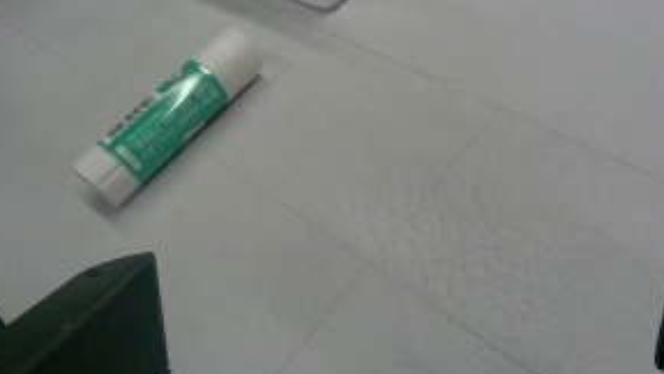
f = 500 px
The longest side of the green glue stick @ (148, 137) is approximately 10 cm.
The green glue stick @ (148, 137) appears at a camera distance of 21 cm.
